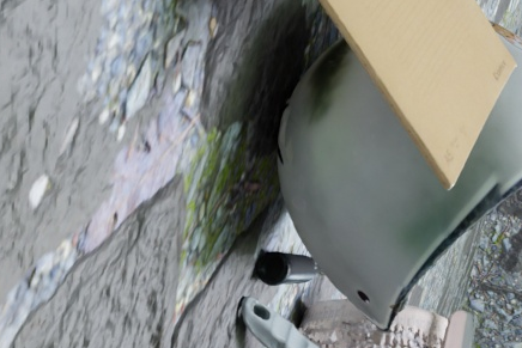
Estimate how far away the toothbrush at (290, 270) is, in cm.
93.1
